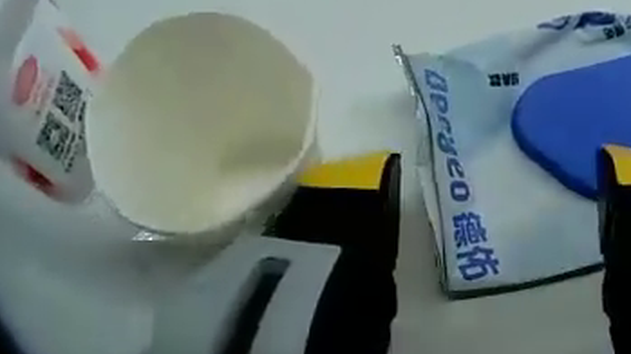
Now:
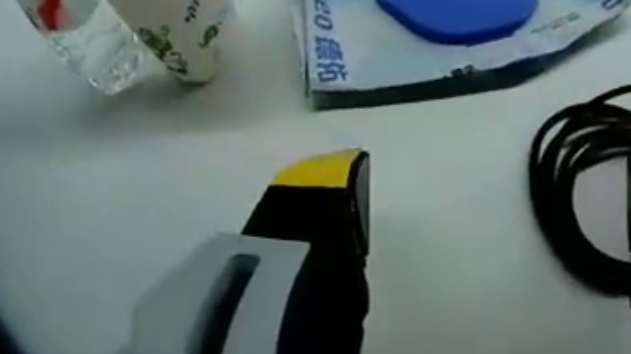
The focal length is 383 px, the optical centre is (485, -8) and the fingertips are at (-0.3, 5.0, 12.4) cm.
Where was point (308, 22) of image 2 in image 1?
[441, 195]
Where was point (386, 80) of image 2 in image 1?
[546, 267]
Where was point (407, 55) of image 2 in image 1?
[568, 226]
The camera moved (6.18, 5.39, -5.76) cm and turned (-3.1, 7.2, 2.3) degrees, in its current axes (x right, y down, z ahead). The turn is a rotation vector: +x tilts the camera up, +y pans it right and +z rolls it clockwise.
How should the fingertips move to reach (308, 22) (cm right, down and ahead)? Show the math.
In image 1: (441, 195)
Lens distortion: too large to triangulate
Estimated depth: about 18.5 cm
Right of the camera: about -9.3 cm
Down from the camera: about 1.6 cm
Offset = (right, down, depth) - fingertips = (-9.3, 1.6, 18.5) - (-0.3, 5.0, 12.4) = (-9.0, -3.4, 6.1) cm
If I closed now, would that point be between the fingertips? no
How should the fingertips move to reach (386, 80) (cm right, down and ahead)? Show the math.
In image 1: (546, 267)
Lens distortion: too large to triangulate
Estimated depth: about 18.5 cm
Right of the camera: about -5.0 cm
Down from the camera: about 4.4 cm
Offset = (right, down, depth) - fingertips = (-5.0, 4.4, 18.5) - (-0.3, 5.0, 12.4) = (-4.7, -0.6, 6.1) cm
If I closed now, would that point be between the fingertips? no
